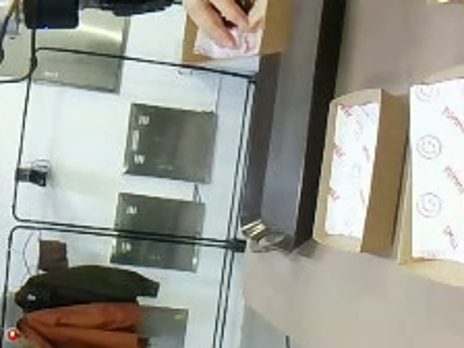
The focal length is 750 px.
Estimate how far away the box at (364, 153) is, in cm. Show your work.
Actual span ≈ 14.8 cm
Edges: (352, 249), (373, 89)
Span in pixels = √((373 - 352)² + (249 - 89)²) = 161 px
Distance from the camera = focal length · actual span / span in pixels = 750 · 14.8 / 161 = 68.9 cm
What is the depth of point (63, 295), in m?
4.11
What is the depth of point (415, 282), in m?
0.59
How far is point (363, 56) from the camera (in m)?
0.74
